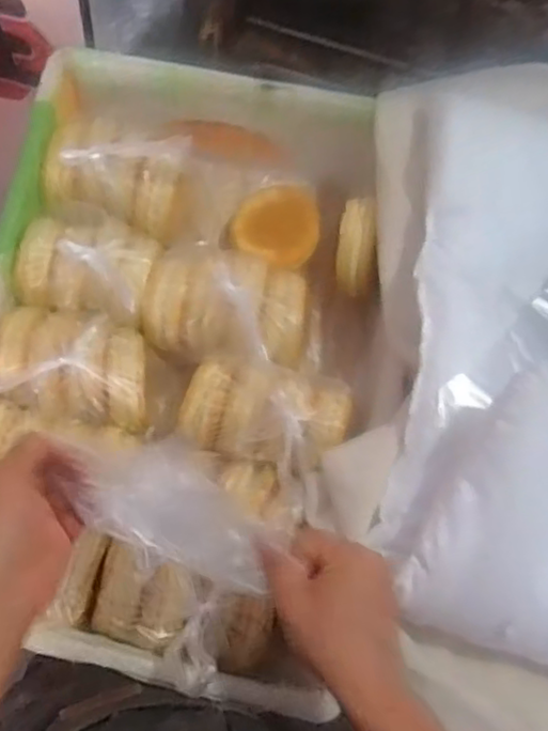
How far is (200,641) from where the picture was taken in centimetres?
59.2

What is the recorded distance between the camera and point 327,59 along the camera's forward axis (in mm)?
1268

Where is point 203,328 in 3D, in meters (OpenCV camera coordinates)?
(-0.075, -0.035, 0.714)

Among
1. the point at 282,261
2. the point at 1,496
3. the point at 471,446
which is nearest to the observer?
the point at 1,496

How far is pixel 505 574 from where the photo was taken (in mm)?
533

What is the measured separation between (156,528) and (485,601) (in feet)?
0.817

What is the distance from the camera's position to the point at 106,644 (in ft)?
1.955

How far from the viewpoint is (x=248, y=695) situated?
0.596 meters

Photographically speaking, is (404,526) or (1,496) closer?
(1,496)

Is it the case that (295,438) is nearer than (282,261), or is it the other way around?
(295,438)

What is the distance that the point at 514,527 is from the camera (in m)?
0.530

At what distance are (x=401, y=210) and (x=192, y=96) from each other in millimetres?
250

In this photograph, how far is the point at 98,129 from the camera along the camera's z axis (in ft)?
2.474

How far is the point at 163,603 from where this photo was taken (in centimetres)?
60.5

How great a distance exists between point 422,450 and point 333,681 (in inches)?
7.85

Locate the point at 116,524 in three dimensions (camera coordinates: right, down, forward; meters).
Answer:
(-0.109, 0.110, 0.467)

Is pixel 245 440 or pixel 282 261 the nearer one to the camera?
pixel 245 440

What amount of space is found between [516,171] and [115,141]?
0.389m

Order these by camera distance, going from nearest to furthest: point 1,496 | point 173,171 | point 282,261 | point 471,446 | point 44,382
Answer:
point 1,496, point 471,446, point 44,382, point 173,171, point 282,261

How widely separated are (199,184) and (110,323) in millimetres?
218

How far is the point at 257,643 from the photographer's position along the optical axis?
1.996ft

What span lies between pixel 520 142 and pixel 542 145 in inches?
0.77

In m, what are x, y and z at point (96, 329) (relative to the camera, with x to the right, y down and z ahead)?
(-0.174, -0.034, 0.666)
